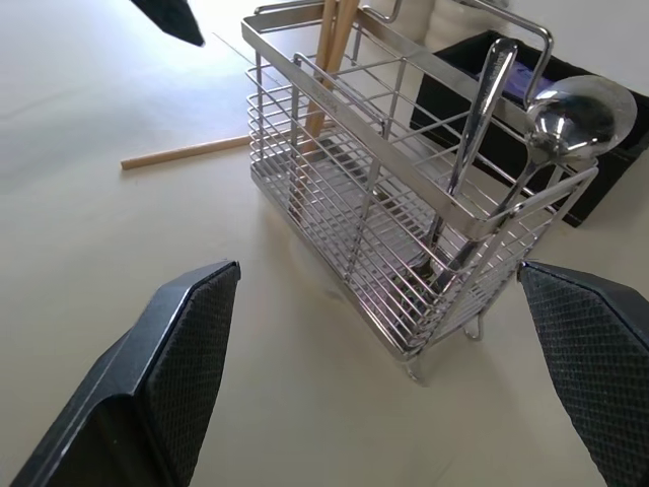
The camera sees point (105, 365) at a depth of 6.1 cm.
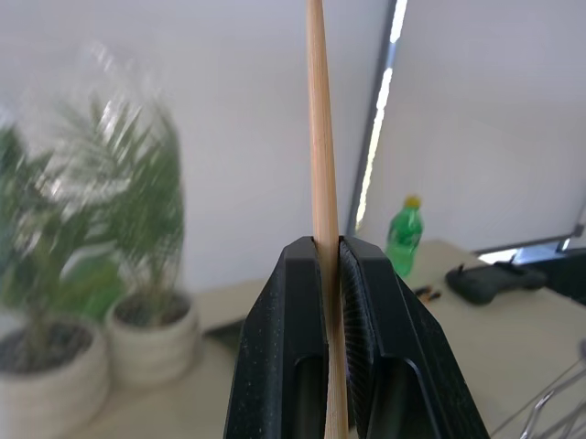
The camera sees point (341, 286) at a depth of 9.0 cm.
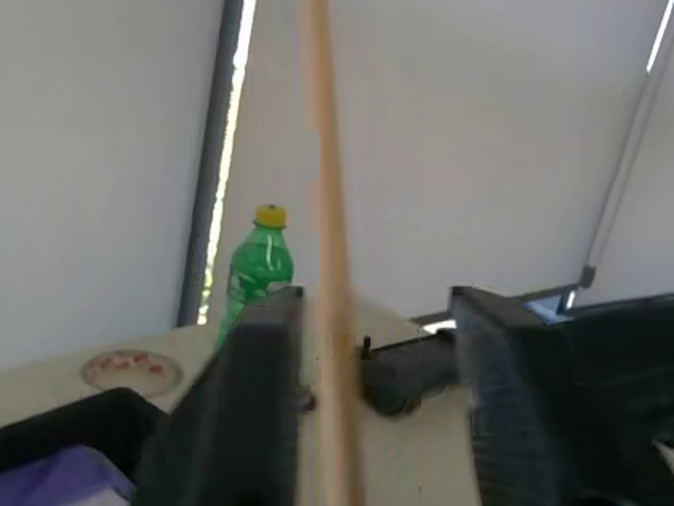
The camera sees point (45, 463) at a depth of 35.0 cm.
